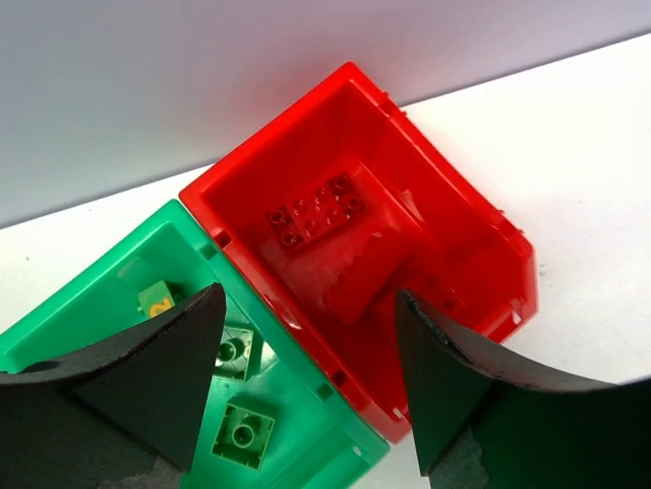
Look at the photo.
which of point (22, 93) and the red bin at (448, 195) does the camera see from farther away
red bin at (448, 195)
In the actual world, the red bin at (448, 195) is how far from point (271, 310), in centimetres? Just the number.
11.1
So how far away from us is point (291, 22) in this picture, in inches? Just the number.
7.0
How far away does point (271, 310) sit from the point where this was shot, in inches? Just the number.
7.6
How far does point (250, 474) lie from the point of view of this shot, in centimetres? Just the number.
25.0
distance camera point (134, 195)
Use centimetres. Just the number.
28.8
